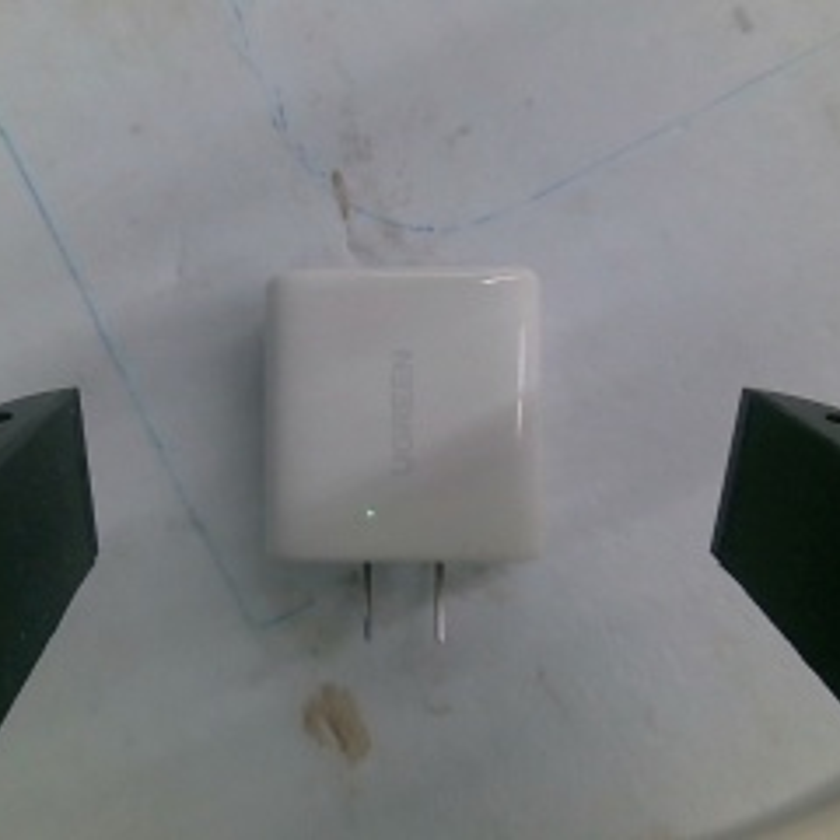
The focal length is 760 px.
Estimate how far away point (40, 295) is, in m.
0.157
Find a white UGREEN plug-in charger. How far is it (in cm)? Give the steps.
Pixel: (400, 351)
Endpoints: (402, 271), (402, 561)
Apparent size = 561 − 271 = 290 px
Actual size ≈ 4.7 cm
Depth = focal length × actual size ÷ apparent size = 760 × 4.7 ÷ 290 = 12.3 cm
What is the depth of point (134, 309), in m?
0.155
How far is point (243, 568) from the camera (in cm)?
15.2
